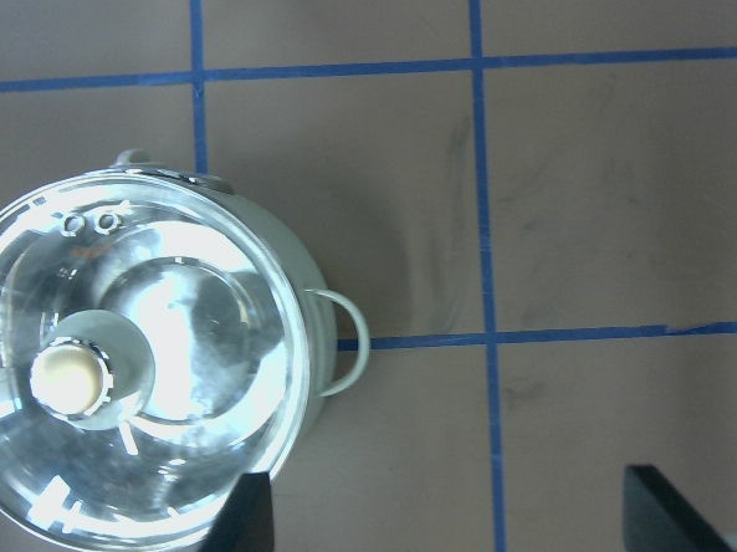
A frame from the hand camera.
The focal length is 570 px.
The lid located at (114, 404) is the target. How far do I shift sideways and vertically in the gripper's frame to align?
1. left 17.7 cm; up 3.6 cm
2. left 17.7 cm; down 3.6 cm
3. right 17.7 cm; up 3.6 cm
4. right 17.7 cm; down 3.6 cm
2
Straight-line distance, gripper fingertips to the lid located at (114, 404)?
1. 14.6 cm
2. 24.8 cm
2
